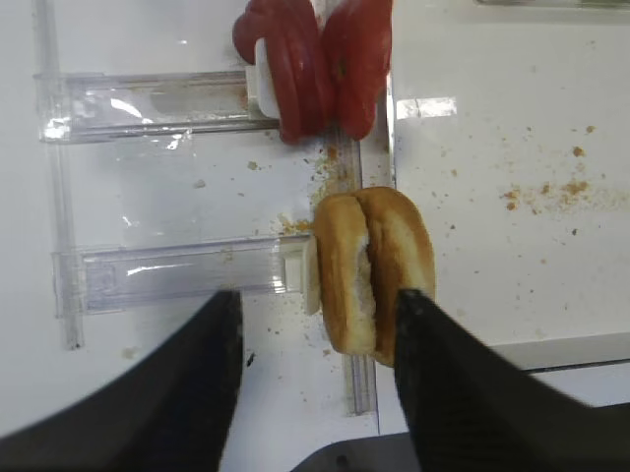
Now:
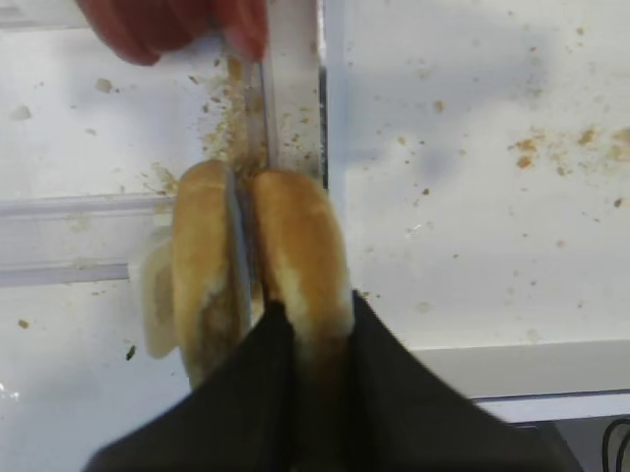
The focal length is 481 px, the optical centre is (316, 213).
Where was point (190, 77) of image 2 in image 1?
[304, 159]
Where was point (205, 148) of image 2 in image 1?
[311, 203]
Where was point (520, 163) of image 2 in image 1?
[508, 207]
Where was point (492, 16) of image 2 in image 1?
[478, 121]
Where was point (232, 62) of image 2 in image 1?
[330, 150]
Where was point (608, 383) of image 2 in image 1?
[597, 359]
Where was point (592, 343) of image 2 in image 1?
[580, 338]
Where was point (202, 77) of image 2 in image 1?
[311, 159]
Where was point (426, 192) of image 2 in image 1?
[453, 227]
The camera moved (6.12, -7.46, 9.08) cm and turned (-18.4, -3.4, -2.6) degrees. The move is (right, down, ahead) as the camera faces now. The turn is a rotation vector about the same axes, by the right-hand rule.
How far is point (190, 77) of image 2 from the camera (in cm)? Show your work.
In image 1: (304, 159)
Lens distortion: small
With the camera's turn undone = (304, 159) rotated by (18.4, 3.4, 2.6) degrees = (339, -9)
Disparity in x = 339 − 190 = 149 px
Pixels from centre = 339 − 316 = 23 px
Depth = (focal length × move right − pixels from centre × move ahead) / disparity = (481 × 6.12 − 23 × 9.08) / 149 = (2943.72 − 208.84) / 149 = 2734.88 / 149 = 18.4 cm
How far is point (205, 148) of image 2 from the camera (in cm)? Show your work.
In image 1: (311, 203)
Lens distortion: small
With the camera's turn undone = (311, 203) rotated by (18.4, 3.4, 2.6) degrees = (345, 42)
Disparity in x = 345 − 205 = 140 px
Pixels from centre = 345 − 316 = 29 px
Depth = (focal length × move right − pixels from centre × move ahead) / disparity = (481 × 6.12 − 29 × 9.08) / 140 = (2943.72 − 263.32) / 140 = 2680.4 / 140 = 19.1 cm
